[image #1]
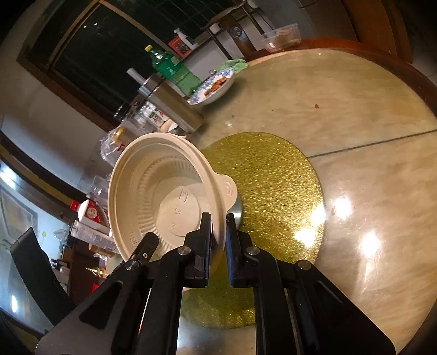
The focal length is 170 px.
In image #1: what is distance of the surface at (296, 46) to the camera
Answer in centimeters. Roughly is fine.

38 centimetres

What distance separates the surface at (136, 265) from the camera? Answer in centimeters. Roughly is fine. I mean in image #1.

7 centimetres

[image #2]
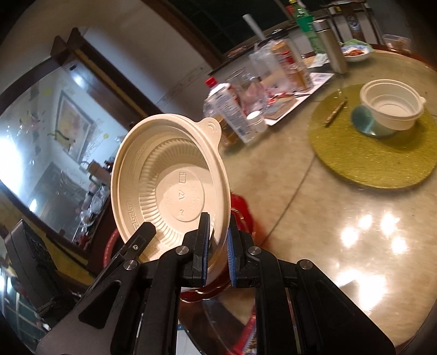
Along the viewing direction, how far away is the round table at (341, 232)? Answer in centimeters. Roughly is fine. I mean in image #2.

19 centimetres

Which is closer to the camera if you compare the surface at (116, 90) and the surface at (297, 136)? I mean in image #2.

the surface at (297, 136)

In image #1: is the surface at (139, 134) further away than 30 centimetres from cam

yes

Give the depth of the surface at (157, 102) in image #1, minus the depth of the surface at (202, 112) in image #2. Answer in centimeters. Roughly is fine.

-140 centimetres

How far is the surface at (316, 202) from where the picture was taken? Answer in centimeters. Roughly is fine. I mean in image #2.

24 centimetres

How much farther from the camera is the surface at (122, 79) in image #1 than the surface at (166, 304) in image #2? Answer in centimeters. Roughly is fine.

110 centimetres

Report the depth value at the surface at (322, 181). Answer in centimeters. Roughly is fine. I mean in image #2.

26 centimetres

